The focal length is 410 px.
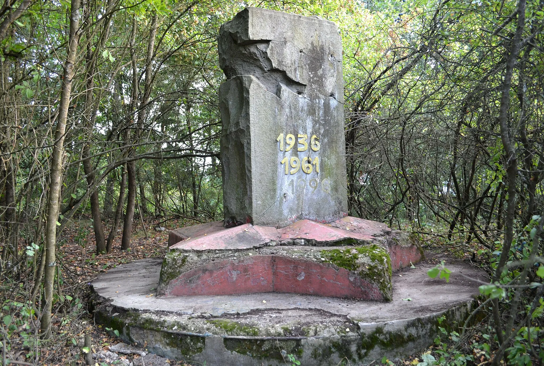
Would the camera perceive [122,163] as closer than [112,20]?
No

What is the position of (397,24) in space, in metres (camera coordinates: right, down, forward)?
(1.78, -2.24, 5.80)

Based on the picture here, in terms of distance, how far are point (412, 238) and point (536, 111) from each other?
1835 mm

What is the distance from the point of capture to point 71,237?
7.84m

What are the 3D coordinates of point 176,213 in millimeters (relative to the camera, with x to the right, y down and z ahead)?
(-1971, 629, 8430)

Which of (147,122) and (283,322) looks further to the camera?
(147,122)

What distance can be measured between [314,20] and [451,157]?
2.73 m

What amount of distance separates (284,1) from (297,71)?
3205 millimetres

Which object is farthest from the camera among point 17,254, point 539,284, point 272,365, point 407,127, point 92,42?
point 407,127

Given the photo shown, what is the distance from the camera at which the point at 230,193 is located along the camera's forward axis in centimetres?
392

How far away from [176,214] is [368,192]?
385cm

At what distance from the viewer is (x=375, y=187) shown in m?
6.04

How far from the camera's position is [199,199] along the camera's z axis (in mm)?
9359

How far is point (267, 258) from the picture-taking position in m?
3.42

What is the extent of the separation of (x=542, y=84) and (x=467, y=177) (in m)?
3.49

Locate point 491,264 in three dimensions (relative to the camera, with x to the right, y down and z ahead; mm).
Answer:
(1606, 597, 2996)

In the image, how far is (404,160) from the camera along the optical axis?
5.36 meters

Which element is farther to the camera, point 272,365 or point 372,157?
point 372,157

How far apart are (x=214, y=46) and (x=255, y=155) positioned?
3746 mm

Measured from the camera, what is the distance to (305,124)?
13.3 ft

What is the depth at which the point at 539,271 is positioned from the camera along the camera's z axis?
1651mm

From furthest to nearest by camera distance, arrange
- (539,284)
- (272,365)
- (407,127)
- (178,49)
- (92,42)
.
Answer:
(178,49) → (407,127) → (92,42) → (272,365) → (539,284)

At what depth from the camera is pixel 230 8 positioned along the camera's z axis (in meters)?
7.15
